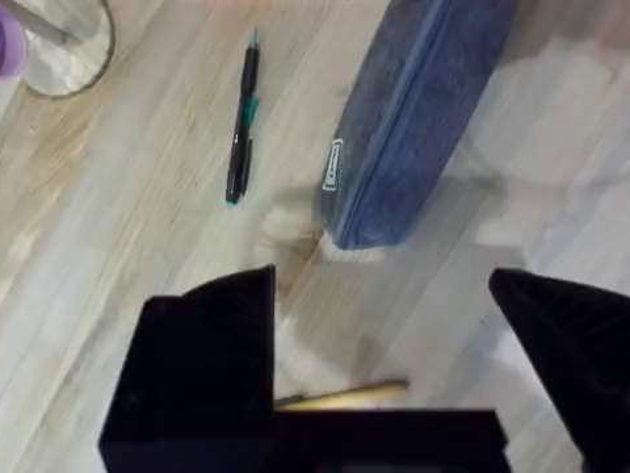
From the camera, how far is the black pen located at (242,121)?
39.6 centimetres
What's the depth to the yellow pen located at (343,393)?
39.0 centimetres
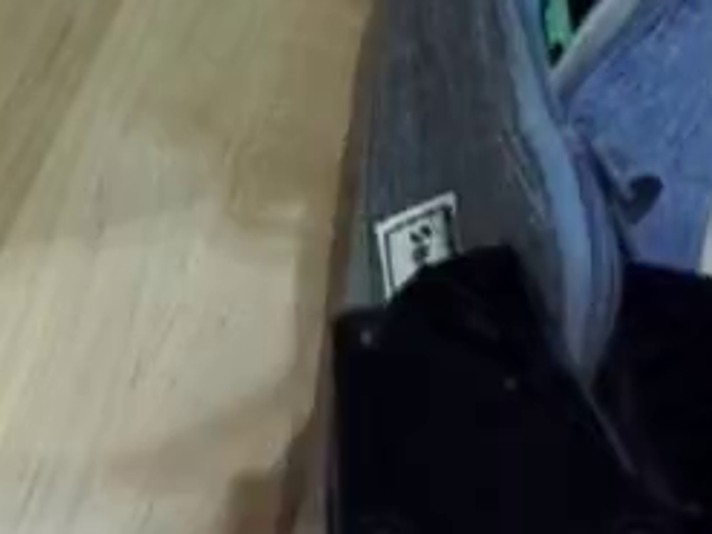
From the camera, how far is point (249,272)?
27.6 centimetres
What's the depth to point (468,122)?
20.4 centimetres
